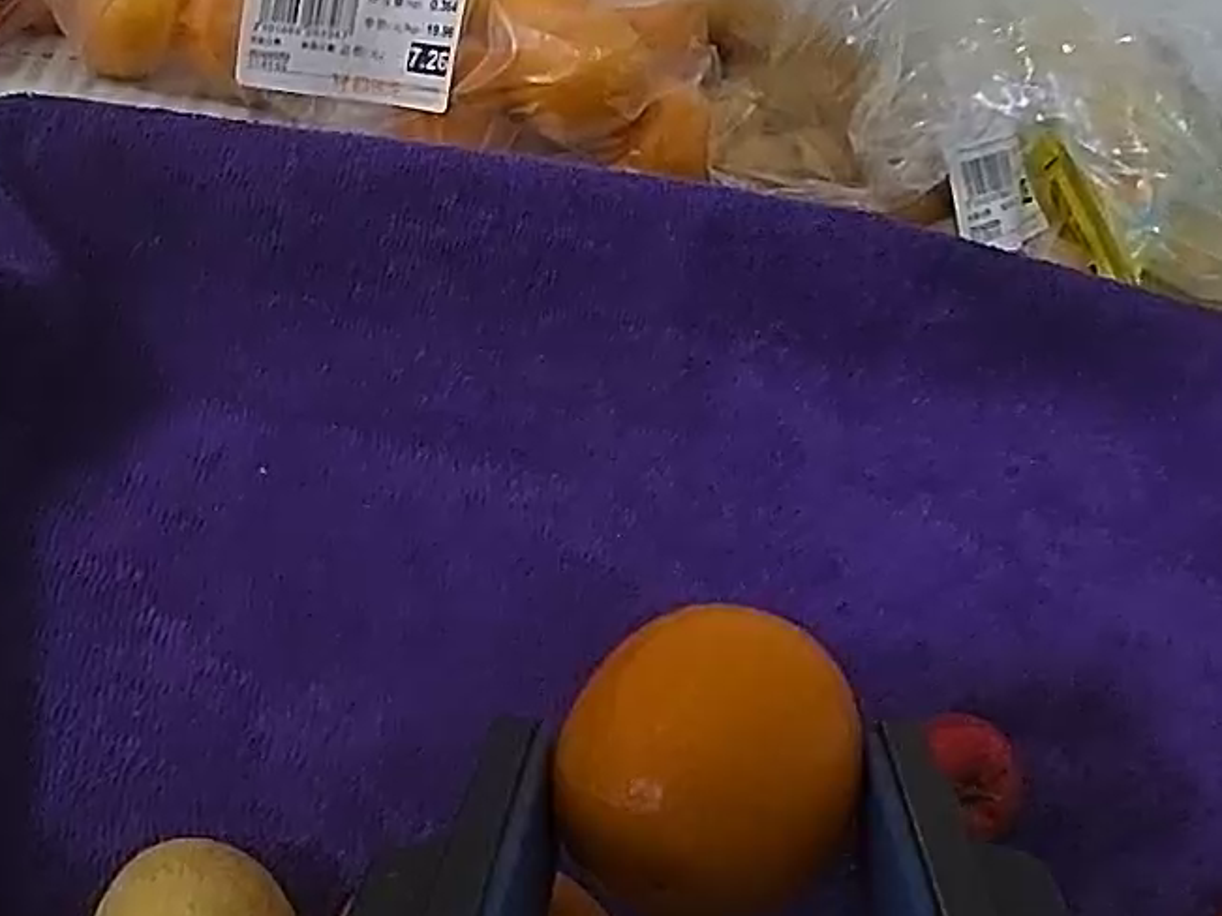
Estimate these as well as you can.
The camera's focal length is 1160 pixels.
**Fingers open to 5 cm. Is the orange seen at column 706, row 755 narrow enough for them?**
Yes.

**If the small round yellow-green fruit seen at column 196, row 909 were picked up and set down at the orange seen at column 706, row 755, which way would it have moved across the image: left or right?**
right

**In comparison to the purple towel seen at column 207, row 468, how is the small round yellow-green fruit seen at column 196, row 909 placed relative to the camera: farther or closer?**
closer

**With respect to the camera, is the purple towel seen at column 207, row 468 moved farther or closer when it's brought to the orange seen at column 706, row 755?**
closer

